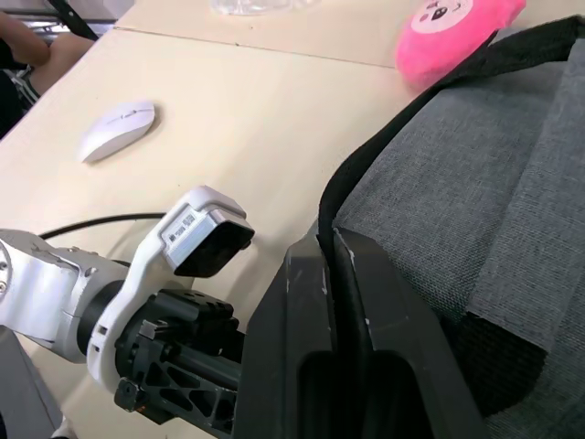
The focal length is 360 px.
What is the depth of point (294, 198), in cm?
28.2
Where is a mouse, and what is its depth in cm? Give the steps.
Location: (122, 125)
Edge pixels: (79, 152), (154, 105)
Apparent span = sqrt((154 - 79)**2 + (152 - 105)**2) = 89 px
Real span ~ 10.7 cm
Distance from the camera = focal length * real span / apparent span = 360 * 10.7 / 89 = 43.3 cm
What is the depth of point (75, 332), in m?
0.19
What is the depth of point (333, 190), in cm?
11.7
